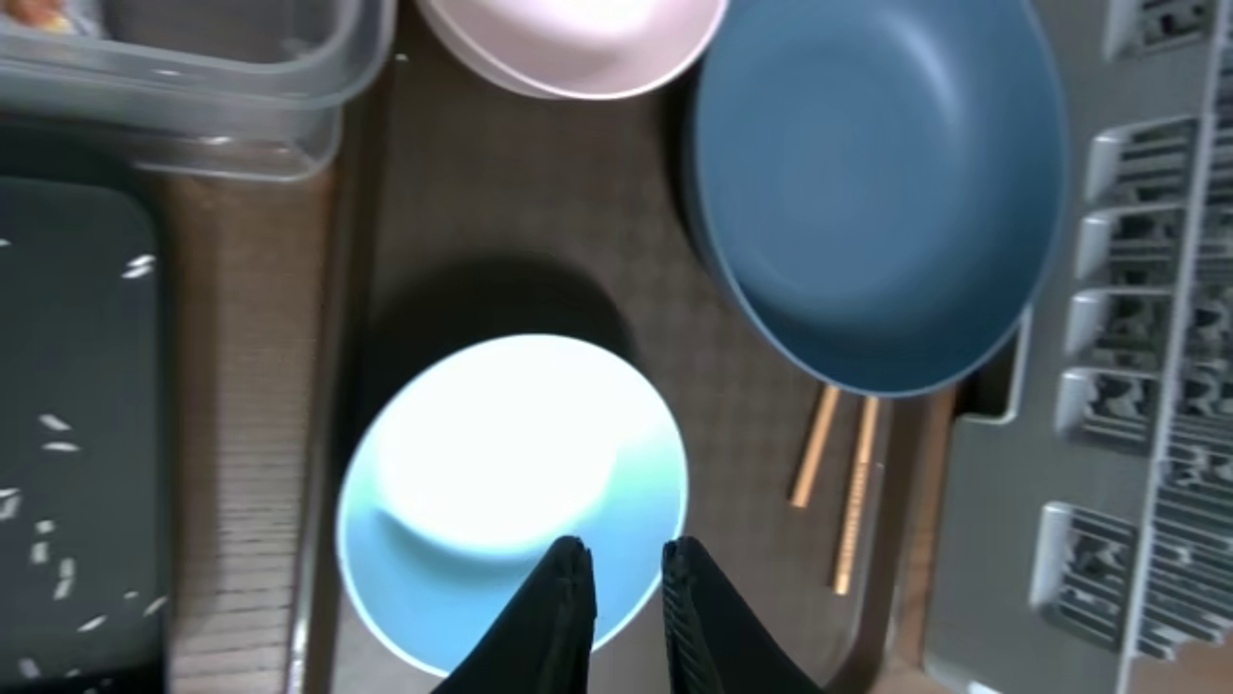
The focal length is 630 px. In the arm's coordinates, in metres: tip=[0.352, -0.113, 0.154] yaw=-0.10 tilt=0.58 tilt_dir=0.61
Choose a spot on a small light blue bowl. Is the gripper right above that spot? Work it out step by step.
Small light blue bowl: at (430, 594)
Spot straight below the gripper: (434, 403)
Gap right in the image ≈ -0.004 m
Gap up in the image ≈ -0.069 m
Image right, in the arm's axes = (cos(yaw), sin(yaw)) = (cos(-0.10), sin(-0.10)) = (0.995, -0.100)
Image up, in the arm's axes = (-sin(yaw), cos(yaw)) = (0.100, 0.995)
Move = gap right · image right + gap up · image up = -0.004 · (0.995, -0.100) + (-0.069) · (0.100, 0.995) = (-0.011, -0.068) m
New position = tip + move = (0.352, -0.113) + (-0.011, -0.068) = (0.341, -0.181) m
Distance to move = √((-0.011)² + (-0.068)²) = 0.069 m
Lined up (within 0.02 m)? 0.069 ≥ 0.02, so no
